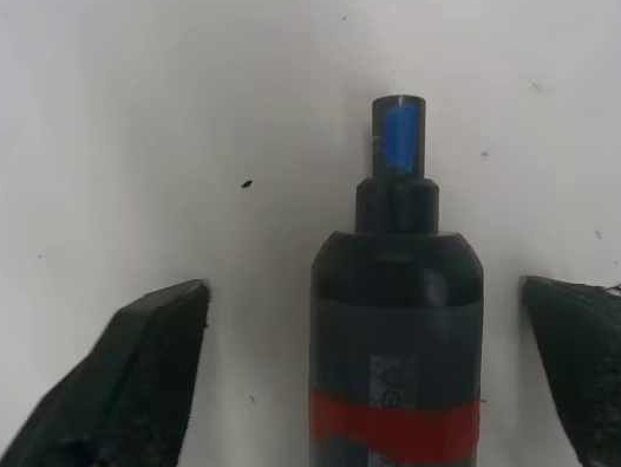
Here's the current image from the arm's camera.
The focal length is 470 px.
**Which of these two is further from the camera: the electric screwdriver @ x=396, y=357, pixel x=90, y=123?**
pixel x=90, y=123

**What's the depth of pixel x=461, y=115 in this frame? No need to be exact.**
10 centimetres

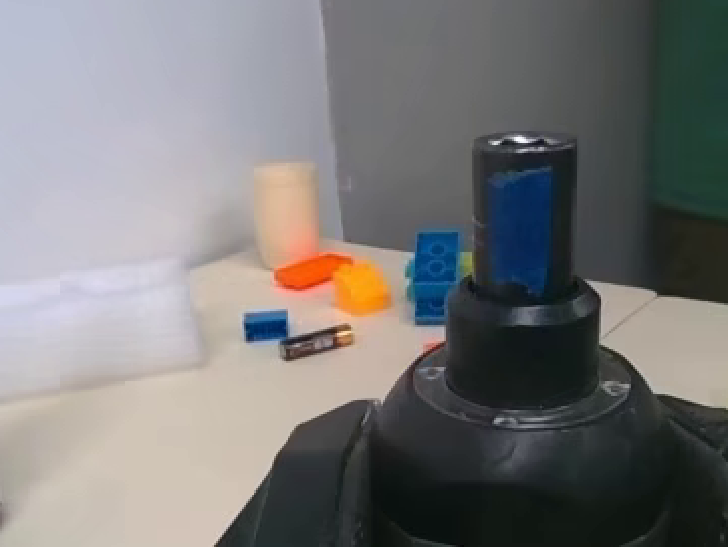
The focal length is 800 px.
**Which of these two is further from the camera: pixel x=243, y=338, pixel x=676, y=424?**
pixel x=243, y=338

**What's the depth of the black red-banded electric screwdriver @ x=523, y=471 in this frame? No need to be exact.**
7 centimetres

